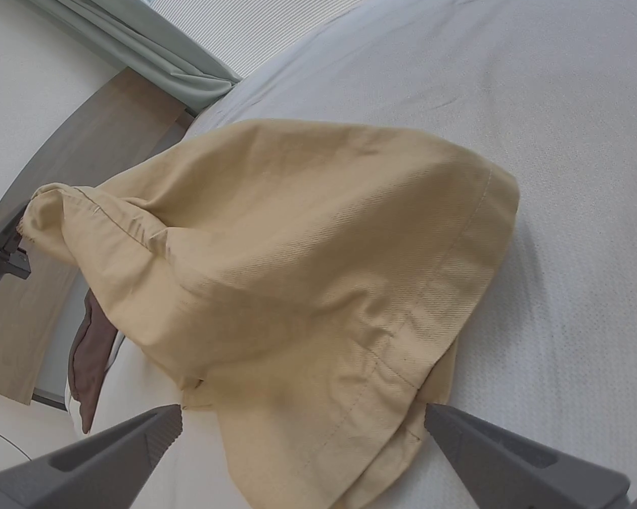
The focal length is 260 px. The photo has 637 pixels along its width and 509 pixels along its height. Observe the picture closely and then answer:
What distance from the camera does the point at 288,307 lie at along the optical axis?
10.8 cm

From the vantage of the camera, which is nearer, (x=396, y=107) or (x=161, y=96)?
(x=396, y=107)

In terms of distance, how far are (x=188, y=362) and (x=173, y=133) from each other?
4.493ft

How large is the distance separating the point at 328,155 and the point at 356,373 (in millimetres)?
103

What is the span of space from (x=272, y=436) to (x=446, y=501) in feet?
0.280

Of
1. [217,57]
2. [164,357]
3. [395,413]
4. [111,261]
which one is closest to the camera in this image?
[395,413]

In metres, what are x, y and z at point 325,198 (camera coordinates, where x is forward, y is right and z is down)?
(0.112, 0.003, -0.024)

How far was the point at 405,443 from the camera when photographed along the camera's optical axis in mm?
87

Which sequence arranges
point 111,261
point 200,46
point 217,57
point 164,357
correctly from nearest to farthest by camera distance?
point 164,357
point 111,261
point 200,46
point 217,57

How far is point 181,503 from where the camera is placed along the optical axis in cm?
13.6

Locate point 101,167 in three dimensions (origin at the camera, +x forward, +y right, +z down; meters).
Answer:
(0.840, -0.871, -0.374)

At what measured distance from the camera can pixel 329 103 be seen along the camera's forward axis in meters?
0.317

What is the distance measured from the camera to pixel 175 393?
0.212 meters

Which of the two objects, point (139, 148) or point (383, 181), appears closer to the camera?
point (383, 181)

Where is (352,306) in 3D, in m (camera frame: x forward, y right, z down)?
(0.105, 0.014, 0.021)

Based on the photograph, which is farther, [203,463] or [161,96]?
[161,96]

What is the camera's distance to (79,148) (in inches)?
30.24

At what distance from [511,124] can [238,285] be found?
192 mm

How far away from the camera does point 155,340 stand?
132mm

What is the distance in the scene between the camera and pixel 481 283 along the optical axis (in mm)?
90

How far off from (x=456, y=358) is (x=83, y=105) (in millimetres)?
1442

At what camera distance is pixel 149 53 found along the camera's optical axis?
0.881m

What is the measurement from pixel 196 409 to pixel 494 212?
0.243m
